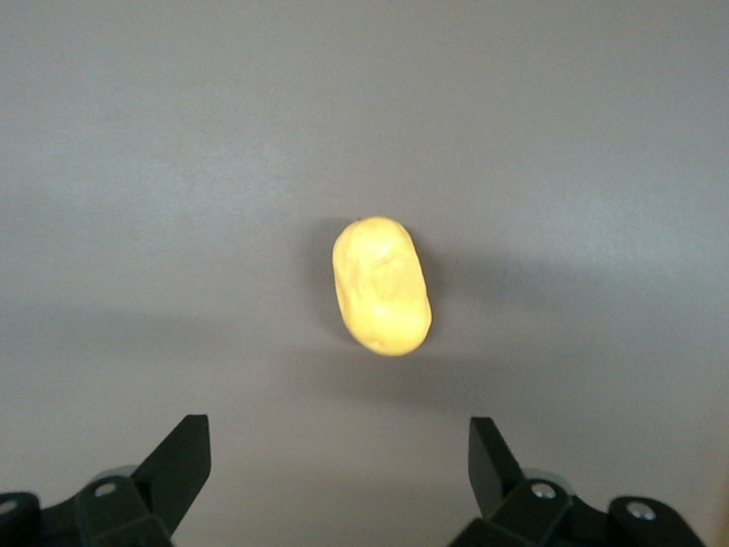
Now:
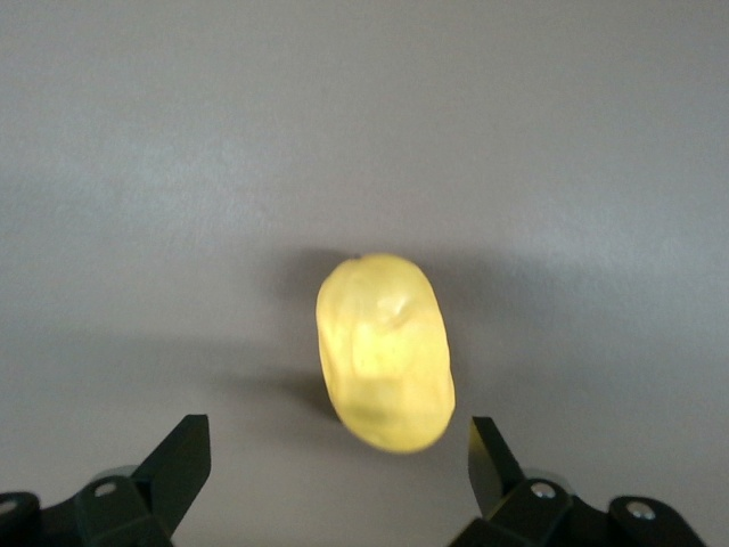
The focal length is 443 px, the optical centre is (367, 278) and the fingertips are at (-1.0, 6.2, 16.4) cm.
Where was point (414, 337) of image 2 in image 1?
[398, 270]
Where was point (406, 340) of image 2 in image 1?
[392, 272]
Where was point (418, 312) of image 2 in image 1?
[400, 253]
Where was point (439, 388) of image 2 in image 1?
[418, 306]
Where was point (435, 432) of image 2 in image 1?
[417, 338]
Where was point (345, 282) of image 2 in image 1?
[351, 235]
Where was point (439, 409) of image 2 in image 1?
[418, 321]
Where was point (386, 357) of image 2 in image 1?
[379, 283]
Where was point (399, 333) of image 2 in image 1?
[387, 267]
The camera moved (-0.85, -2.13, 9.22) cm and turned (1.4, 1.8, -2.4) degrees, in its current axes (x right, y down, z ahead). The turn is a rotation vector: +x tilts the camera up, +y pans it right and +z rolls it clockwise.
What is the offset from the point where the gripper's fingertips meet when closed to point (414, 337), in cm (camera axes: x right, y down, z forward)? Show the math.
In image 1: (398, 270)
Lens distortion: small
With the camera's turn undone = (398, 270) rotated by (-1.4, -1.8, 2.4) degrees = (384, 282)
Shift in y = 282 - 337 = -55 px
Pixels from centre = 282 - 278 = 4 px
Depth = (focal length · move down - pixels from centre · move ahead) / shift = (443 · (-2.13) - 4 · 9.22) / (-55) = (-943.59 - 36.88) / (-55) = -980.47 / (-55) = 17.8 cm
Right of the camera = (x - centre x) · depth / focal length = (414 - 367) · 17.8 / 443 = 1.9 cm
Down from the camera = (y - centre y) · depth / focal length = (337 - 278) · 17.8 / 443 = 2.4 cm
Offset = (right, down, depth) - fingertips = (1.9, 2.4, 17.8) - (-1.0, 6.2, 16.4) = (2.9, -3.8, 1.4) cm
Is that point where the fingertips would close? no
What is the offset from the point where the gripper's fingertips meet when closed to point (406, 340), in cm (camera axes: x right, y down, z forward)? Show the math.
In image 1: (392, 272)
Lens distortion: small
With the camera's turn undone = (392, 272) rotated by (-1.4, -1.8, 2.4) degrees = (378, 284)
Shift in y = 284 - 340 = -56 px
Pixels from centre = 284 - 278 = 6 px
Depth = (focal length · move down - pixels from centre · move ahead) / shift = (443 · (-2.13) - 6 · 9.22) / (-56) = (-943.59 - 55.32) / (-56) = -998.91 / (-56) = 17.8 cm
Right of the camera = (x - centre x) · depth / focal length = (406 - 367) · 17.8 / 443 = 1.6 cm
Down from the camera = (y - centre y) · depth / focal length = (340 - 278) · 17.8 / 443 = 2.5 cm
Offset = (right, down, depth) - fingertips = (1.6, 2.5, 17.8) - (-1.0, 6.2, 16.4) = (2.6, -3.7, 1.4) cm
Is that point where the fingertips would close? no
